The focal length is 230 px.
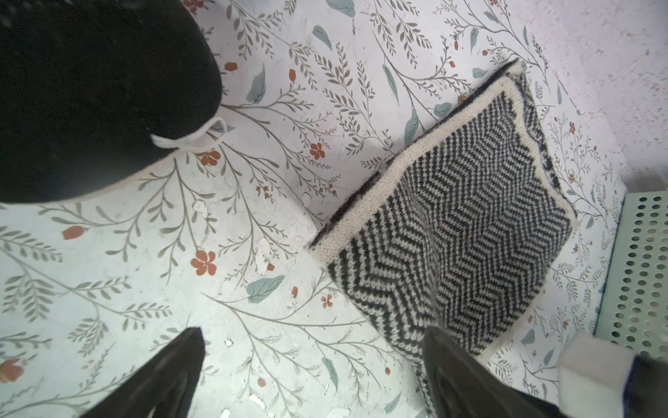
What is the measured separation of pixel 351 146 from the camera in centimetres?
22.6

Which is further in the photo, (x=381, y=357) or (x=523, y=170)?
(x=523, y=170)

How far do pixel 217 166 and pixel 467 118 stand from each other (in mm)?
271

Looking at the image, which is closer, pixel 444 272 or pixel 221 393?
pixel 221 393

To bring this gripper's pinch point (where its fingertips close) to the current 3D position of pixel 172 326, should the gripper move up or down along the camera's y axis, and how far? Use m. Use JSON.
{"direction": "down", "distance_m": 0.029}

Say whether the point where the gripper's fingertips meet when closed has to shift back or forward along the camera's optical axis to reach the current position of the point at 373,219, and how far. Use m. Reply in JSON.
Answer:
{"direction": "forward", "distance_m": 0.092}

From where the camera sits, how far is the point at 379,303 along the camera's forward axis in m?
0.190

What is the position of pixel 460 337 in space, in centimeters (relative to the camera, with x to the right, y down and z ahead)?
(16.3, 13.9, 26.6)

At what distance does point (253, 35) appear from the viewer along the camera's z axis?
0.636 ft

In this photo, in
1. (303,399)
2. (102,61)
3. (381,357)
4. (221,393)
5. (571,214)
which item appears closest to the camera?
(102,61)

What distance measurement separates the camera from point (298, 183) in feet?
0.672

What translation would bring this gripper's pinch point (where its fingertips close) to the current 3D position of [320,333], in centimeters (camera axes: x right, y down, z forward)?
(0.1, 5.4, 11.2)

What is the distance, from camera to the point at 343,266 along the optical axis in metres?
0.179

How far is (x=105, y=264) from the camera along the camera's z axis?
15.4cm

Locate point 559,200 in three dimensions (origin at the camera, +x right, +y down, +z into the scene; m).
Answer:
(0.350, -0.010, 0.337)

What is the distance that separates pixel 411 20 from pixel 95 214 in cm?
33.2

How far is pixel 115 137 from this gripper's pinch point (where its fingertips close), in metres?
0.116

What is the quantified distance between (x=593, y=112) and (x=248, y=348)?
590mm

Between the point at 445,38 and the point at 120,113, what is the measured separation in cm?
32.4

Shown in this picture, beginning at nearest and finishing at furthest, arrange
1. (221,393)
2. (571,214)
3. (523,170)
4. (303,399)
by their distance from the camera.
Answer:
(221,393) → (303,399) → (523,170) → (571,214)

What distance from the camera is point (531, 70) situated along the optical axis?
32.0 centimetres

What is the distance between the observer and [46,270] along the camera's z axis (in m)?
0.143

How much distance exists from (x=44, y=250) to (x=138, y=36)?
0.464 ft

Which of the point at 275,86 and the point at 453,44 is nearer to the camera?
the point at 275,86

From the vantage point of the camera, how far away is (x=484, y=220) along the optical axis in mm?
280

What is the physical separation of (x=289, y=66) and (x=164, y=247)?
0.170 m

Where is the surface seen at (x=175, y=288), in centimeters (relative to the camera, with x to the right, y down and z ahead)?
(-10.2, 5.4, 16.8)
